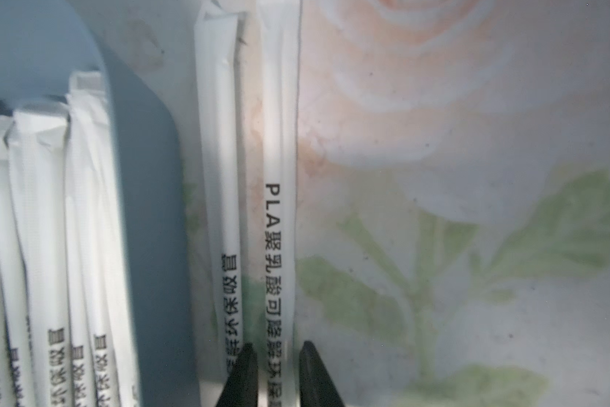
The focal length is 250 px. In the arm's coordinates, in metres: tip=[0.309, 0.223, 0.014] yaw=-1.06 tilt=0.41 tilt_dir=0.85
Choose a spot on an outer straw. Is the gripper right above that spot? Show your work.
Outer straw: at (215, 26)
Where the gripper would land: (270, 350)
Gap right in the image ≈ -0.020 m
Gap up in the image ≈ 0.110 m
Image right, in the arm's axes = (cos(yaw), sin(yaw)) = (cos(-1.06), sin(-1.06)) = (0.489, -0.872)
Image up, in the arm's axes = (-sin(yaw), cos(yaw)) = (0.872, 0.489)
Move = gap right × image right + gap up × image up = -0.020 × (0.489, -0.872) + 0.110 × (0.872, 0.489) = (0.086, 0.071) m
Goal = tip + move = (0.309, 0.223) + (0.086, 0.071) = (0.395, 0.294) m
Length of the move = √(0.086² + 0.071²) = 0.112 m
Lined up (within 0.02 m)? 0.112 ≥ 0.02, so no
